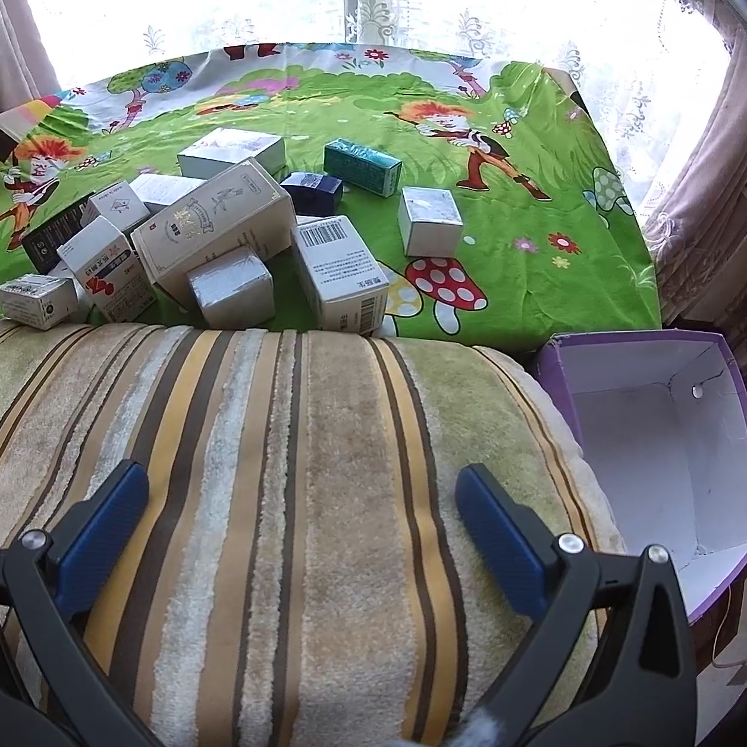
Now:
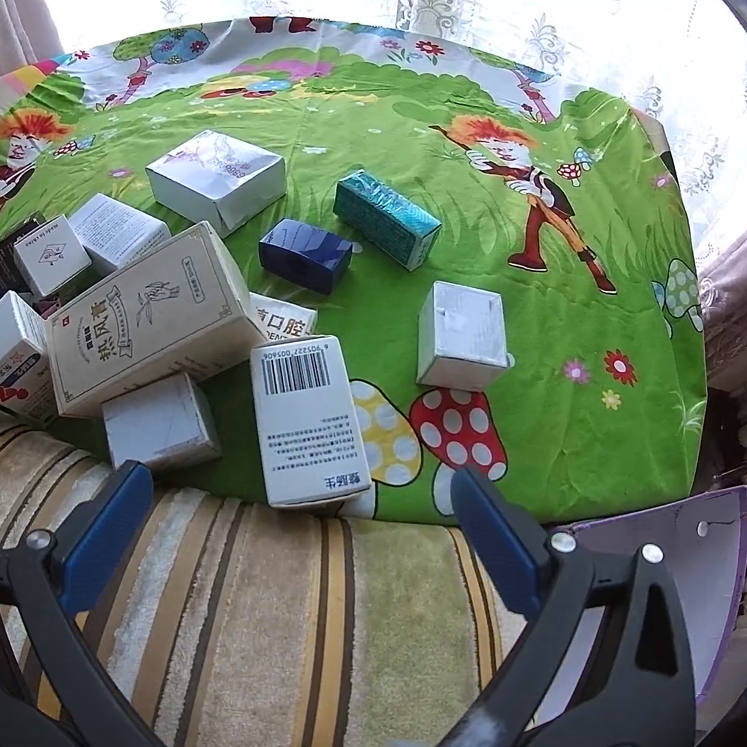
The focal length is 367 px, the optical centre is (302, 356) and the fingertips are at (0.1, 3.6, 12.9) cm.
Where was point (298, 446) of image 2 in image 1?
[335, 268]
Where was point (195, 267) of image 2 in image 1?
[251, 178]
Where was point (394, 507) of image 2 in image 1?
[410, 329]
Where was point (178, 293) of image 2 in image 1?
[242, 192]
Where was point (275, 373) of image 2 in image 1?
[310, 236]
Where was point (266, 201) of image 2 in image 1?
[273, 169]
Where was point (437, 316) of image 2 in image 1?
[408, 204]
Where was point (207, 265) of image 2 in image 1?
[259, 176]
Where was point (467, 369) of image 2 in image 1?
[436, 232]
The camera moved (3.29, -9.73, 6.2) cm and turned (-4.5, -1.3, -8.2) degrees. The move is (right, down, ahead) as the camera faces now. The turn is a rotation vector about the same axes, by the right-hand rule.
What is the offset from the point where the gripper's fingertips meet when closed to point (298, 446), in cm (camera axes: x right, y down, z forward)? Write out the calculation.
Same point in image 1: (335, 268)
Lens distortion: small
Corrected for the turn = (335, 268) rotated by (4.5, 1.3, 8.2) degrees = (359, 243)
Shift in y = 243 − 446 = -203 px
Pixels from centre = 243 − 356 = -113 px
Depth = (focal length × move down − pixels from centre × move ahead) ÷ shift = (367 × (-9.73) − (-113) × 6.2) ÷ (-203) = (-3570.91 − (-700.6)) ÷ (-203) = -2870.31 ÷ (-203) = 14.1 cm
Right of the camera = (x − centre x) × depth ÷ focal length = (298 − 302) × 14.1 ÷ 367 = -0.2 cm
Down from the camera = (y − centre y) × depth ÷ focal length = (446 − 356) × 14.1 ÷ 367 = 3.5 cm
From the fingertips = (right, down, depth) − fingertips = (-0.2, 3.5, 14.1) − (0.1, 3.6, 12.9) = (-0.3, -0.1, 1.2) cm
Would closing now pinch that exact spot? maybe
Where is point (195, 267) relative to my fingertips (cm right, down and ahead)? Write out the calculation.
Same point in image 1: (251, 178)
Lens distortion: too large to triangulate
Depth by eye ≈ 14.2 cm
Right of the camera ≈ -4.4 cm
Down from the camera ≈ -3.6 cm
From the fingertips = (right, down, depth) − fingertips = (-4.4, -3.6, 14.2) − (0.1, 3.6, 12.9) = (-4.5, -7.2, 1.3) cm
Would closing now pinch that exact spot? no
